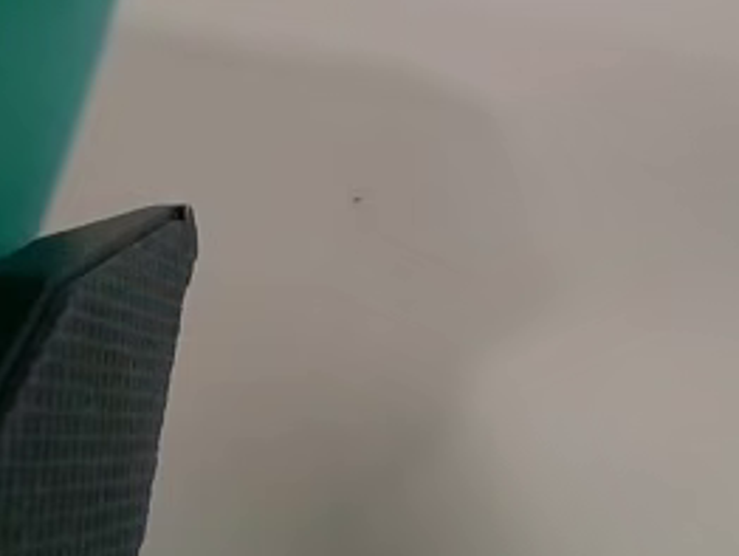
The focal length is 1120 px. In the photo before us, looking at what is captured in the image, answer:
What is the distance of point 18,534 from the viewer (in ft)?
0.222

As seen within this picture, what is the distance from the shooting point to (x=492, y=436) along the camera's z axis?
173 millimetres

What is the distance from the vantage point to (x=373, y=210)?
208 millimetres

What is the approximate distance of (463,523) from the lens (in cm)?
16.0

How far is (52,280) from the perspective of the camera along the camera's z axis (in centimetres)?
7.5

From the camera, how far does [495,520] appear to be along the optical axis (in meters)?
0.161
